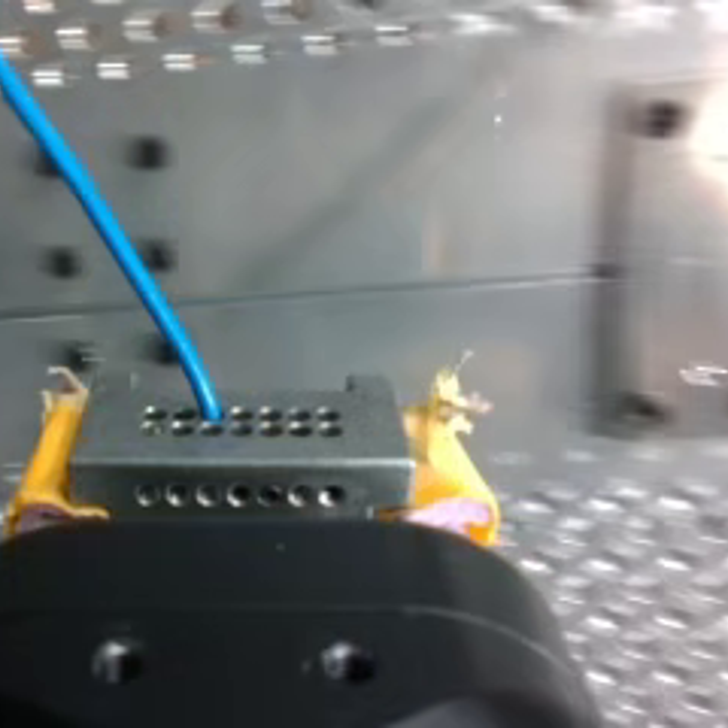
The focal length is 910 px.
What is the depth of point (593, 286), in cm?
25.9
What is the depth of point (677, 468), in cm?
26.9
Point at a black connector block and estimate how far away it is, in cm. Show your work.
Pixel: (204, 471)
Opposite edges: (77, 450), (407, 446)
Span in pixels = √((407 − 77)² + (450 − 446)²) = 330 px
Actual span ≈ 4.2 cm
Depth = focal length × actual span ÷ span in pixels = 910 × 4.2 ÷ 330 = 11.6 cm
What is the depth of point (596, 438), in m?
0.271
